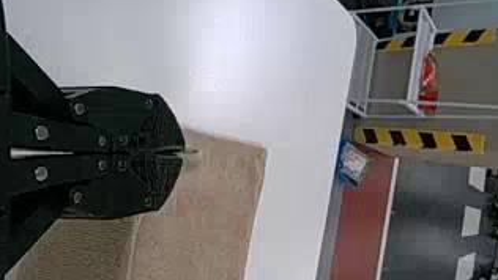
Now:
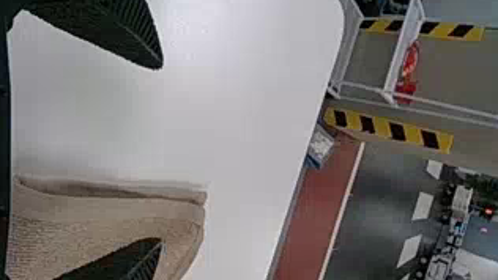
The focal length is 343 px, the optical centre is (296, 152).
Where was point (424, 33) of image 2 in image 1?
[438, 44]
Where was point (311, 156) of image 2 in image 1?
[346, 174]
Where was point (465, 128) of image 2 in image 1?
[495, 126]
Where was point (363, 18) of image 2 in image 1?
[377, 40]
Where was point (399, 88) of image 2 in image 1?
[422, 97]
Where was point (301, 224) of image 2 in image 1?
[347, 245]
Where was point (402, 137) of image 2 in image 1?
[433, 145]
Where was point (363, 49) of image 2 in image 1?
[382, 68]
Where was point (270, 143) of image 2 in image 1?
[310, 125]
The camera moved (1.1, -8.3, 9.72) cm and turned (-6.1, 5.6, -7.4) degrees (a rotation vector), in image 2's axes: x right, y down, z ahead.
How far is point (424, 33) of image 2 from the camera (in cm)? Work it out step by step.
Match in image 1: (438, 44)
Lens distortion: small
Corrected for the turn = (438, 44) rotated by (6.1, -5.6, 7.4) degrees = (419, 25)
Shift in y = 25 - 33 = -8 px, too small to triangulate
Depth by eye ≈ 199.5 cm
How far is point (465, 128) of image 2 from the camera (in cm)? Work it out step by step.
Match in image 1: (495, 126)
Lens distortion: small
Corrected for the turn = (495, 126) rotated by (6.1, -5.6, 7.4) degrees = (458, 114)
Shift in y = 114 - 128 = -14 px
Pixels from centre = 114 - 152 = -38 px
Depth = (focal length * move down - pixels from centre * move ahead) / shift = (343 * (-8.3) - (-38) * 9.72) / (-14) = (-2846.9 - (-369.36)) / (-14) = -2477.54 / (-14) = 177.0 cm
